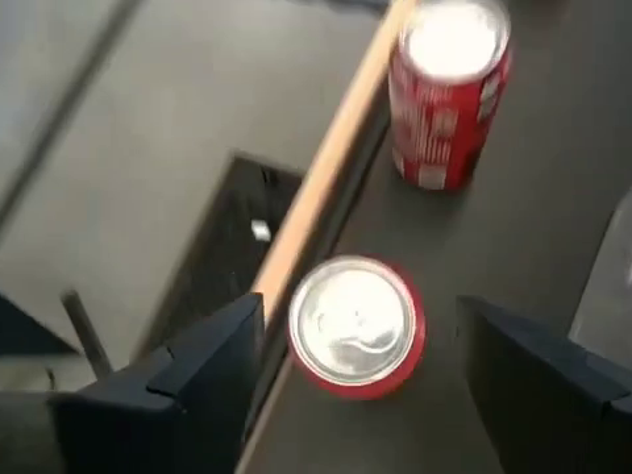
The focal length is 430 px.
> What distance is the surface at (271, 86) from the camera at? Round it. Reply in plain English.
The camera is 134 centimeters from the surface at (271, 86).
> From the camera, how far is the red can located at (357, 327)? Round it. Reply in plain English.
Its depth is about 19 centimeters.
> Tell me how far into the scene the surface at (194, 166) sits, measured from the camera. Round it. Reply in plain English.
Close to 131 centimeters.
